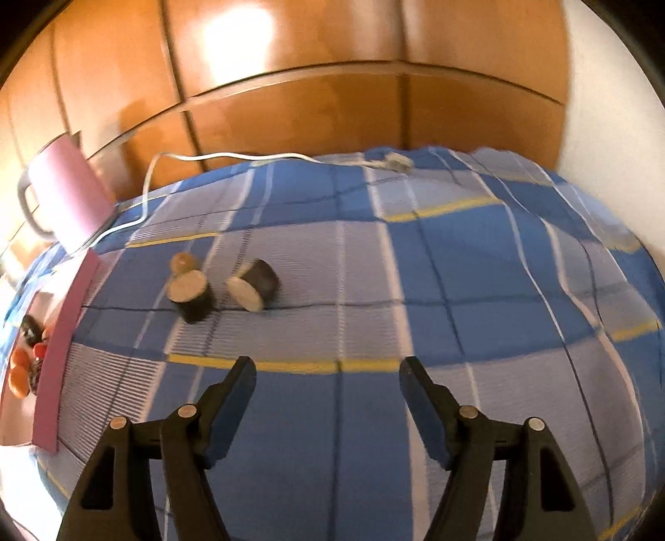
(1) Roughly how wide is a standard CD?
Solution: About 12 cm
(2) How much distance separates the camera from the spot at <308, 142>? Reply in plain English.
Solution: The depth is 15.6 inches.
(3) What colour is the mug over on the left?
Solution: Pink, with a grey handle
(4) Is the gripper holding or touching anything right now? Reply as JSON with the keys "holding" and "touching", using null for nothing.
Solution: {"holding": null, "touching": null}
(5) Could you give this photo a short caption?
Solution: Robot gripper above a checked cloth
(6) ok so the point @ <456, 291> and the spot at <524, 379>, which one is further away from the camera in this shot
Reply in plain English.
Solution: I think the point @ <456, 291>.
